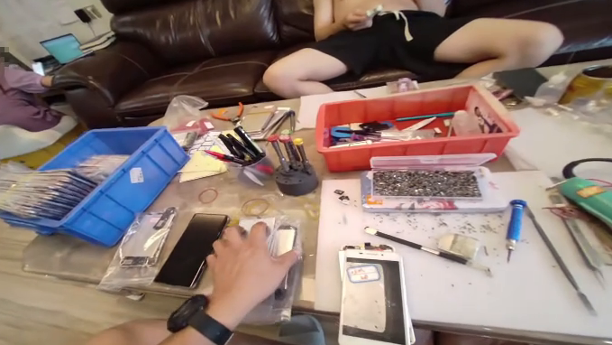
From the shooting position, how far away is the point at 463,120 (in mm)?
577

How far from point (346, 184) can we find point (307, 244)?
157 millimetres

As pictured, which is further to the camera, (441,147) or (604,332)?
(441,147)

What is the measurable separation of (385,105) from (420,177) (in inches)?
9.47

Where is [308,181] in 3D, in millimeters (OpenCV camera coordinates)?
(1, 21, 496)

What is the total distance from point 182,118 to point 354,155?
0.565 meters

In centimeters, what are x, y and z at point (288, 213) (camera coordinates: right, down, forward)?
(-3.1, 9.4, 47.6)

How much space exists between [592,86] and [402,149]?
1.078 ft

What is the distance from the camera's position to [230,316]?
0.271m

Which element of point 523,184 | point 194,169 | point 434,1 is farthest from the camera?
point 434,1

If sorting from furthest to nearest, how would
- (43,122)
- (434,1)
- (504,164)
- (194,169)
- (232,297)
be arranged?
(43,122) > (434,1) > (194,169) > (504,164) > (232,297)

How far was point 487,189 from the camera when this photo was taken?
1.428ft

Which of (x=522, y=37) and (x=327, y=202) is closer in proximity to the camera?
(x=327, y=202)

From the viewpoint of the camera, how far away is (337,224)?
0.444 meters

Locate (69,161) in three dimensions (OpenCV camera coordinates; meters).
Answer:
(-0.579, -0.035, 0.623)

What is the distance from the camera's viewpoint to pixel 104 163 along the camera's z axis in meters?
0.595

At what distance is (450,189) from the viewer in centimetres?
44.3

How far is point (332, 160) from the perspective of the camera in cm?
51.3

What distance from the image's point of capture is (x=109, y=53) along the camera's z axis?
140.1 centimetres

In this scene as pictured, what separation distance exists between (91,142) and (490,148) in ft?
2.812

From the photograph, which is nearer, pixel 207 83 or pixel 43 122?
pixel 207 83

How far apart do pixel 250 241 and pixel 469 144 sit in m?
0.386

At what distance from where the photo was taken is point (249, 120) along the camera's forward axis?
71.8cm
